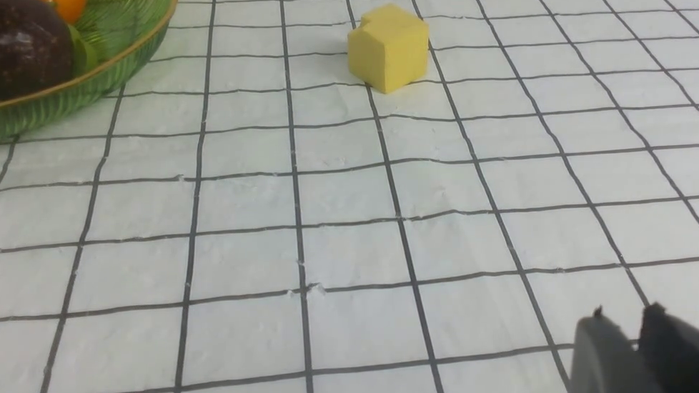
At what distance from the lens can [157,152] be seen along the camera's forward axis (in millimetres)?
346

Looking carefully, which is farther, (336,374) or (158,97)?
(158,97)

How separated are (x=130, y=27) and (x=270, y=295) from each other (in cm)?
24.7

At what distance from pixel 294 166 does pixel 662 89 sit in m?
0.23

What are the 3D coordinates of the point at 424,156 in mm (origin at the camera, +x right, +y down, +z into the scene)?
(40, -21, 341)

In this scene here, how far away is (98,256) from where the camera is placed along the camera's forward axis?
0.29 meters

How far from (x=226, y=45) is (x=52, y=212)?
0.567ft

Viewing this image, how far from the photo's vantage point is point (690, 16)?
1.528ft

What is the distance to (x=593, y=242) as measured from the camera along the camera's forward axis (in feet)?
0.96

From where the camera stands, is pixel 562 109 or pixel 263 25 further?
pixel 263 25

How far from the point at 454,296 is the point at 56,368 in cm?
15.7

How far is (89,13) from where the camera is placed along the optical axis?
45.2 centimetres

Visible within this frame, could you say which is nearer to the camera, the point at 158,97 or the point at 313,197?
the point at 313,197

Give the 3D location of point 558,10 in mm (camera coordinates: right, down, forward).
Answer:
(153, -136, 472)

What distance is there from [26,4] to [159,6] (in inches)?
3.47

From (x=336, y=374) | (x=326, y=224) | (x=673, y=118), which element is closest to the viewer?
(x=336, y=374)

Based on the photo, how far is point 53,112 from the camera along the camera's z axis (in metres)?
0.34

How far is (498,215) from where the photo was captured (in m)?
0.31

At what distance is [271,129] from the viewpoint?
0.36 meters

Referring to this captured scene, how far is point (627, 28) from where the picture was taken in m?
0.45

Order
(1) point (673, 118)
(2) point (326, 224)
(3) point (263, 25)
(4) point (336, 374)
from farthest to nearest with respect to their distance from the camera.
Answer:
1. (3) point (263, 25)
2. (1) point (673, 118)
3. (2) point (326, 224)
4. (4) point (336, 374)

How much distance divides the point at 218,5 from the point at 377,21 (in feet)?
0.49

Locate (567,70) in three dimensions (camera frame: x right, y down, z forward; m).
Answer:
(0.138, -0.080, 0.408)
